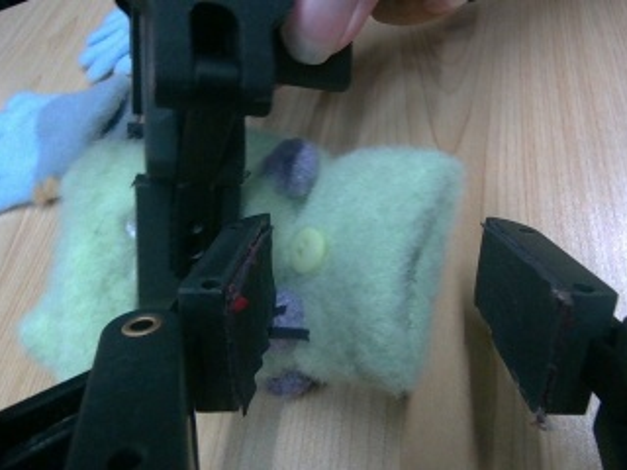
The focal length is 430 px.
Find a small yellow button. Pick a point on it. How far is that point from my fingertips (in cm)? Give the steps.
Where the fingertips would meet: pixel (375, 259), depth ≈ 11.2 cm
Small yellow button: pixel (310, 247), depth ≈ 9.8 cm
Forward = object depth - fingertip depth = 9.8 - 11.2 = -1.4 cm
Right of the fingertips ≈ -1.6 cm
Down from the fingertips ≈ -0.4 cm
Distance = √(forward² + right² + down²) = √((-1.4)² + (-1.6)² + (-0.4)²) = 2.2 cm
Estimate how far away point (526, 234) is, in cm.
8.7
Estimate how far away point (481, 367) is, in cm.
10.7
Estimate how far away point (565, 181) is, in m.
0.124
